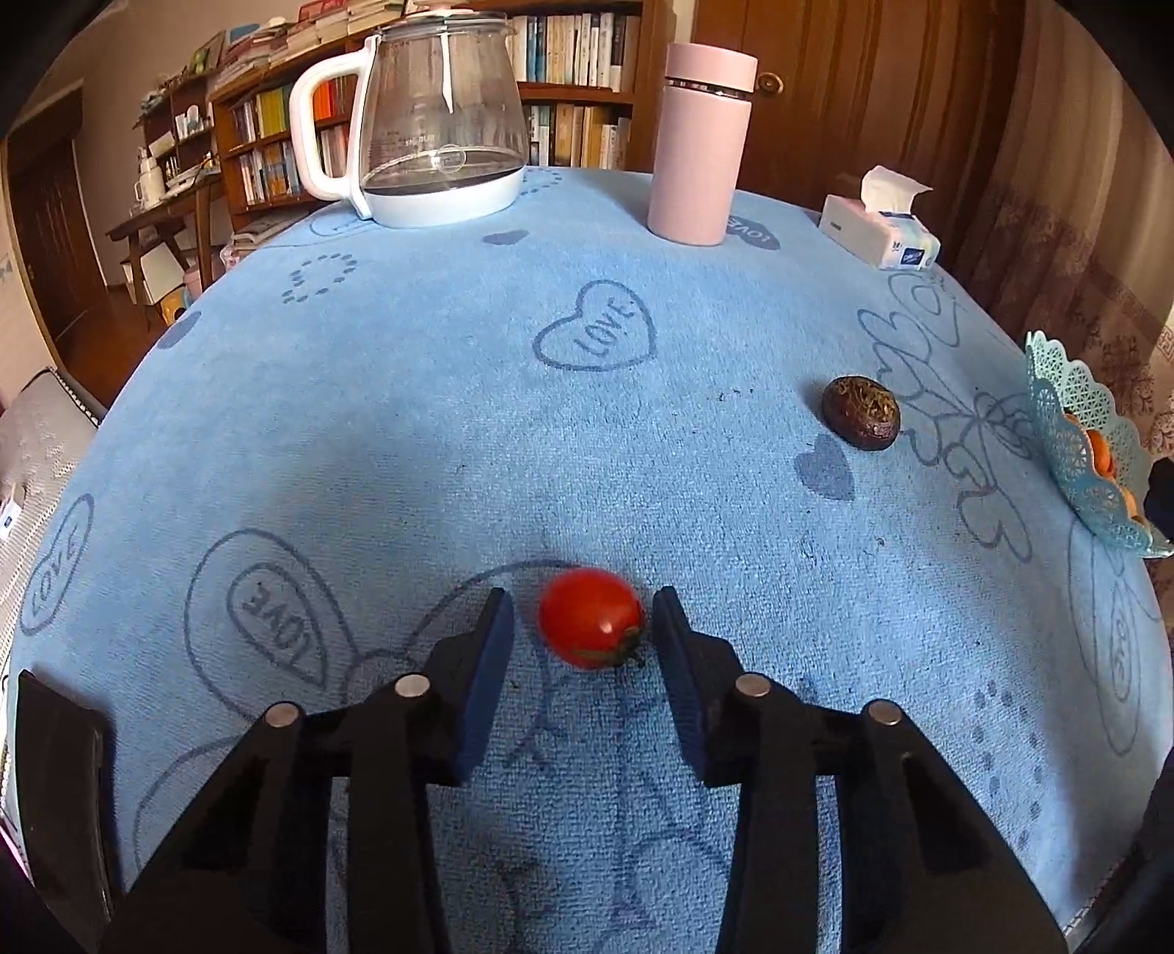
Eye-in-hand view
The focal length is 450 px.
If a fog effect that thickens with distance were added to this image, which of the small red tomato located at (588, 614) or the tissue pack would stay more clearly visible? The small red tomato
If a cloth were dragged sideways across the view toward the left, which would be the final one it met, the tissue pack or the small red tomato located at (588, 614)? The small red tomato
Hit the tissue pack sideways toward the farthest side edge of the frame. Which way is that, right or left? Left
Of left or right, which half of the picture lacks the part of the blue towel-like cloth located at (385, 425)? Right
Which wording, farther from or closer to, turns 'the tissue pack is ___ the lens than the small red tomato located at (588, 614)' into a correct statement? Farther from
